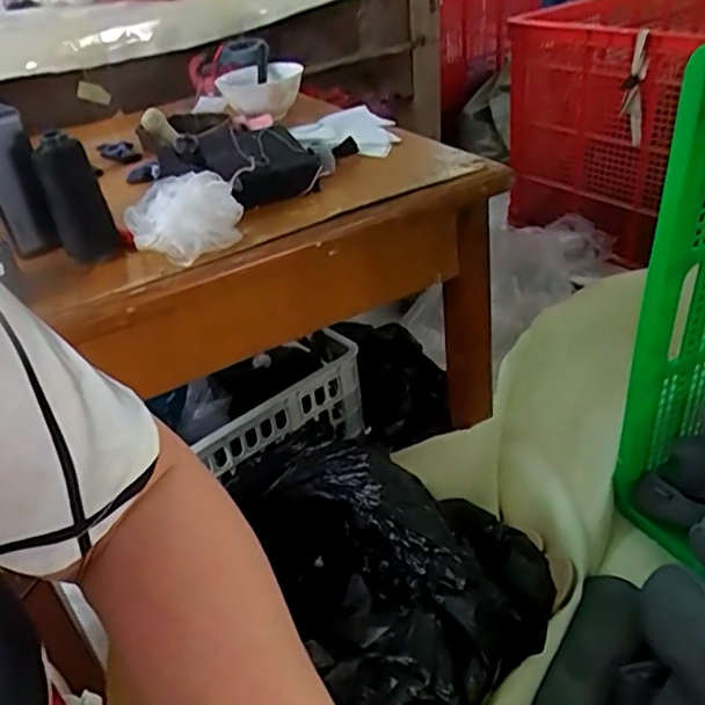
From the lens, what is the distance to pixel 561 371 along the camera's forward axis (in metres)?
1.251

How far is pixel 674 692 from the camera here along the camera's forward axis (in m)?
0.712

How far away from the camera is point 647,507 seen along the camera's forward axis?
956mm

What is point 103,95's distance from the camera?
3.590 ft

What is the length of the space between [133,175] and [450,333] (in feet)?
1.390

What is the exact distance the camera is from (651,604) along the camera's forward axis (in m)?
0.814

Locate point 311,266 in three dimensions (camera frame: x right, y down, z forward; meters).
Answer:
(-0.039, -0.081, 0.621)

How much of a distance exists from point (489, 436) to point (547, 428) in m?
0.444

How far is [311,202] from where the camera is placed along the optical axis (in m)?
0.663

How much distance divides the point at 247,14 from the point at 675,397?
991mm

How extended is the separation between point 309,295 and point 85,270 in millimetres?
203

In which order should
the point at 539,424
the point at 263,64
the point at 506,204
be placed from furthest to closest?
the point at 506,204 → the point at 539,424 → the point at 263,64

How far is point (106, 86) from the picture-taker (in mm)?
1123

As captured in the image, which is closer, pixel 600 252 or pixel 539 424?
pixel 539 424

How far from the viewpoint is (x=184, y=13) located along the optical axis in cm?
119.4

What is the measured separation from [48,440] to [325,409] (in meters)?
0.732

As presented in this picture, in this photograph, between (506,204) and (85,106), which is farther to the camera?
(506,204)

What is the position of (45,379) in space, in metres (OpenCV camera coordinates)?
(-0.122, 0.011, 0.263)

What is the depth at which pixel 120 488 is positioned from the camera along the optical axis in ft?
0.979

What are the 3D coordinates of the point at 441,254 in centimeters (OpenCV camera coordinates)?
(9.5, -10.5, 70.9)

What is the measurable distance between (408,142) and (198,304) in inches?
14.42

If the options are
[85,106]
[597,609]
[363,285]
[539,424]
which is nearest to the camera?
[363,285]

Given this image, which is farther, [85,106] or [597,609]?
[85,106]
